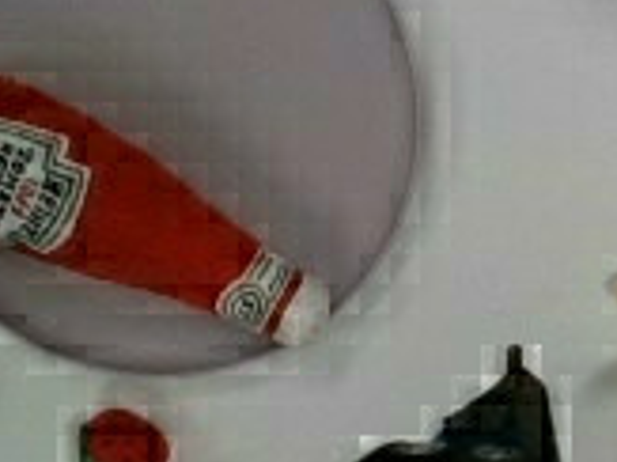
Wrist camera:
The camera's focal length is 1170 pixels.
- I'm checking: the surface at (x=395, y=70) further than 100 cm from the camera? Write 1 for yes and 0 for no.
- 0
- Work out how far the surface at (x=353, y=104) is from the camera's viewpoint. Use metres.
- About 0.573 m.
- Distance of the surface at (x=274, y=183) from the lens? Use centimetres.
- About 57.8 cm.
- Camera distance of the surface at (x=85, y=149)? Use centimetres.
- About 55.4 cm.
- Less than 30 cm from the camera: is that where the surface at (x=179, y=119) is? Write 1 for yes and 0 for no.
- 0
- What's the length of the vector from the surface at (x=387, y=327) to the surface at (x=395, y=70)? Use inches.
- About 5.0 in.
